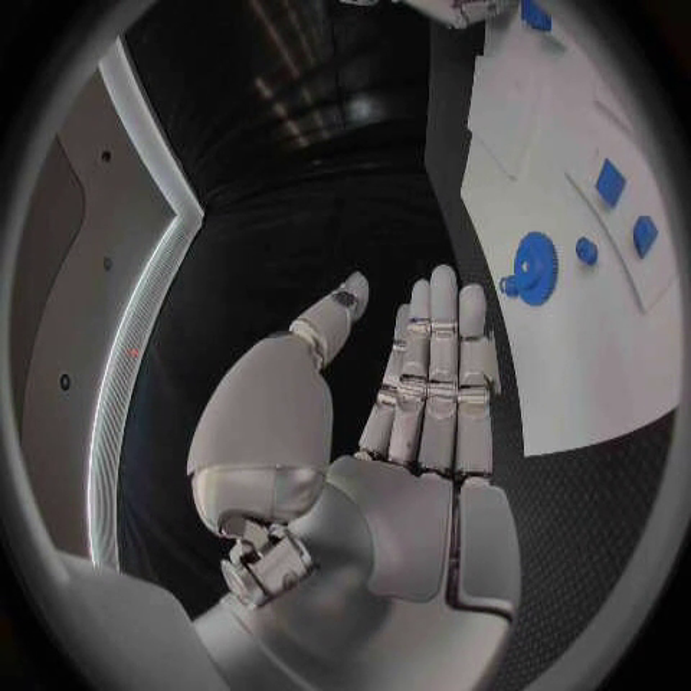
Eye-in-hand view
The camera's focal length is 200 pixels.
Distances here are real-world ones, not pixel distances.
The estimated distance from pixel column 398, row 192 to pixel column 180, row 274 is 1.547 meters.
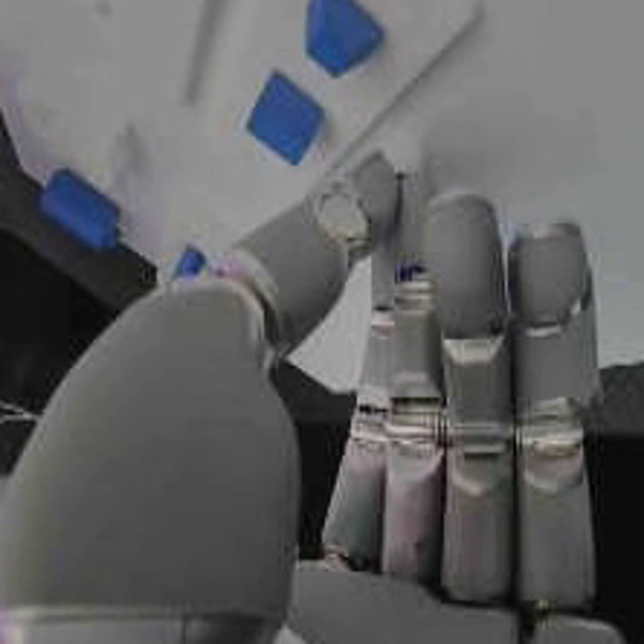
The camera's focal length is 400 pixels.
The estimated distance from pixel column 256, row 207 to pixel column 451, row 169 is 0.104 meters.
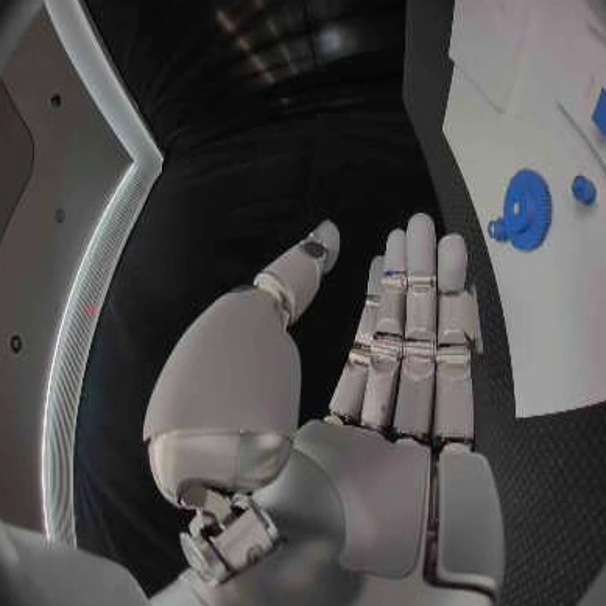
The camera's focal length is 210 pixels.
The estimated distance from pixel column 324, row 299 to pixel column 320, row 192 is 0.402 meters.
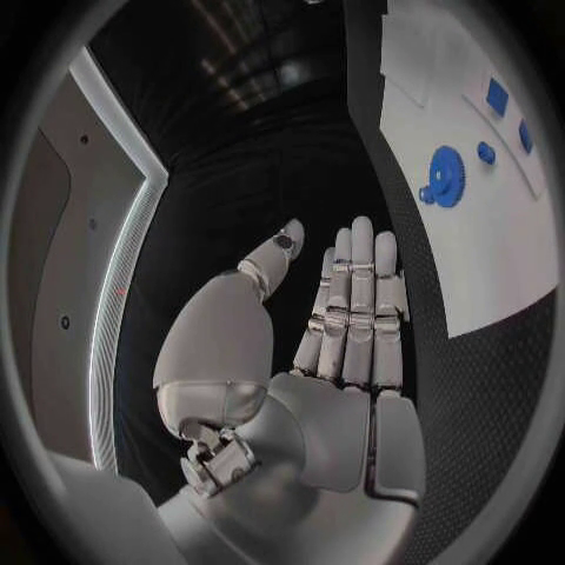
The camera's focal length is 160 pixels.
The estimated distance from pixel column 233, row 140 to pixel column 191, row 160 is 0.490 meters.
